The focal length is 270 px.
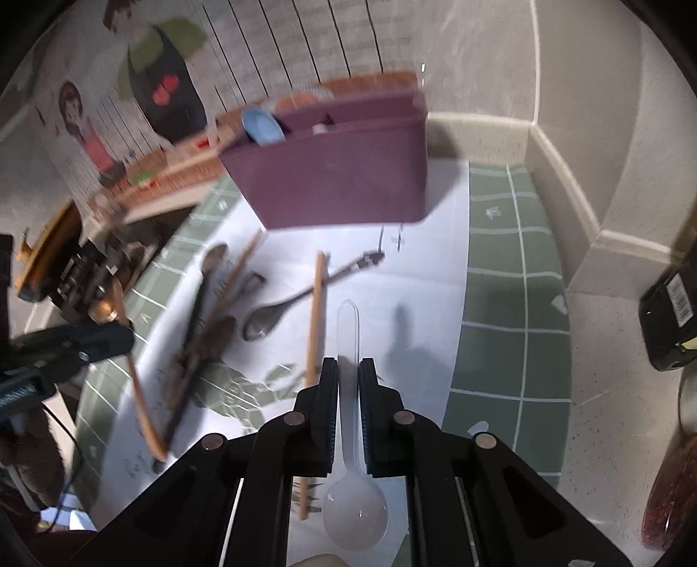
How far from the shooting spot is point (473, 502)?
0.048 metres

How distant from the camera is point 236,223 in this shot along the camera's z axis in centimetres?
31.3

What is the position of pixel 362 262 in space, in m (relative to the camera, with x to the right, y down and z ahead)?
(0.012, -0.028, 0.228)

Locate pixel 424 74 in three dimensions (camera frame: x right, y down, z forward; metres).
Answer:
(0.088, -0.255, 0.221)

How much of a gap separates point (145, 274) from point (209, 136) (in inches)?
10.14

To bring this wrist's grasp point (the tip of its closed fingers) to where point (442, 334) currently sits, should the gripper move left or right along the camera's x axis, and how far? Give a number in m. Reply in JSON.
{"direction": "right", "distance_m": 0.064}

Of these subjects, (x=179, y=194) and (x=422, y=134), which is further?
(x=179, y=194)

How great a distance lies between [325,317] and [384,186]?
119 mm

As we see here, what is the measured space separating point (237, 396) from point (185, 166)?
18.44 inches

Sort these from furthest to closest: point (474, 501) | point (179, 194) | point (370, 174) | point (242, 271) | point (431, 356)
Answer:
point (179, 194) > point (242, 271) > point (370, 174) > point (431, 356) > point (474, 501)

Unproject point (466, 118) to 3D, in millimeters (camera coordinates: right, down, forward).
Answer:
(142, -213, 247)

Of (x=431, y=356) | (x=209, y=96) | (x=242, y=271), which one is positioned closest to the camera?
(x=431, y=356)

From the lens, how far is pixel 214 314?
0.237m

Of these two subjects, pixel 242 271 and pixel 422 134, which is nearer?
pixel 422 134

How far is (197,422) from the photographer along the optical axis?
17.7cm

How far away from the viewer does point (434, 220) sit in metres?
0.238

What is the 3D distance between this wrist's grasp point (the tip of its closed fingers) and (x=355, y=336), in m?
0.018

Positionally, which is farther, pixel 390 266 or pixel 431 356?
pixel 390 266

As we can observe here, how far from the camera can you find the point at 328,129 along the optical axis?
17.4 cm

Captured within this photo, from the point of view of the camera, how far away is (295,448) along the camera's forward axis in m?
0.067

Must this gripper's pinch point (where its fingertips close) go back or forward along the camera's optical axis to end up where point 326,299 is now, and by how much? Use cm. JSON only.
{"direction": "forward", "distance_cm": 8.6}

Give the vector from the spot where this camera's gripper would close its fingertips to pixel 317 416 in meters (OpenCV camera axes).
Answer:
(-0.011, 0.002, -0.050)

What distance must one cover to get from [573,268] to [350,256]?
7.56 inches

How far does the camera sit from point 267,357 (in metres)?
0.198

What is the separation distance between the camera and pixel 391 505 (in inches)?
4.75

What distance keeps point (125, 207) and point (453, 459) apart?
3.004 feet

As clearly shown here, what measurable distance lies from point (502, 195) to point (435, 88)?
0.151m
